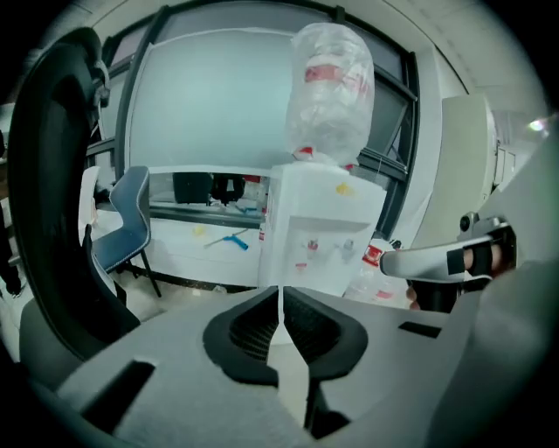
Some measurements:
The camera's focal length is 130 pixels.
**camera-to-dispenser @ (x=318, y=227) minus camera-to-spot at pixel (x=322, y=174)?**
2.5 inches

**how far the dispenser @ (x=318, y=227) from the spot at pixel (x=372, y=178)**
48.1 inches

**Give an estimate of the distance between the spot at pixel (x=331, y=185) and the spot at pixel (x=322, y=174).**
1.3 inches

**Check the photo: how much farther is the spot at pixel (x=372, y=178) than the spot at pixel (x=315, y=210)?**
32.7 inches

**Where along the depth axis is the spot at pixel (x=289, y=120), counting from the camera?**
11.6 inches

